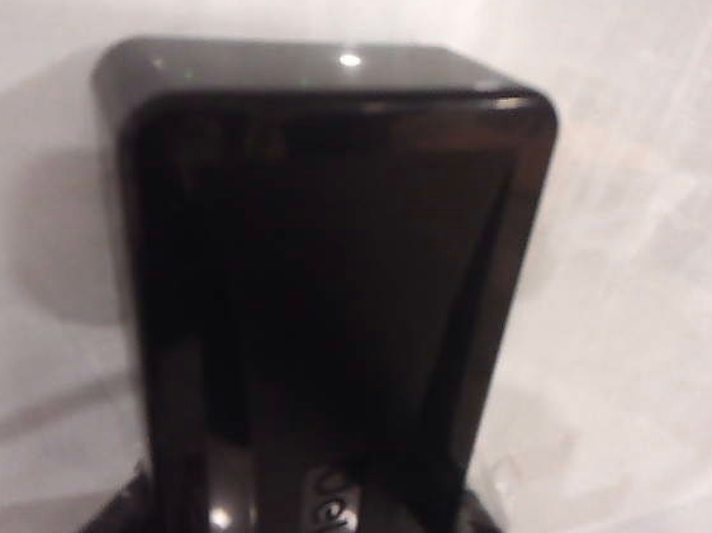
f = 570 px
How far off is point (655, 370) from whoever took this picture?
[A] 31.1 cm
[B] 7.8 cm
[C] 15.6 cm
[C] 15.6 cm

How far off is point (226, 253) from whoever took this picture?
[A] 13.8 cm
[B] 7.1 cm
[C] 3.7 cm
[B] 7.1 cm

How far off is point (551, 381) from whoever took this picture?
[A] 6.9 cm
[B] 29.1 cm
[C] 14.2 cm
[C] 14.2 cm

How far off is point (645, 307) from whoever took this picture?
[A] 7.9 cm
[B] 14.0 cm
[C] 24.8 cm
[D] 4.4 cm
[B] 14.0 cm

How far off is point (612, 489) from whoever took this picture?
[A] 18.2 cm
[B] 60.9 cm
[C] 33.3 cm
[A] 18.2 cm

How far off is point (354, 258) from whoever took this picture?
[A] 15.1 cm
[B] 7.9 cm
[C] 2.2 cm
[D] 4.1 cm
[B] 7.9 cm

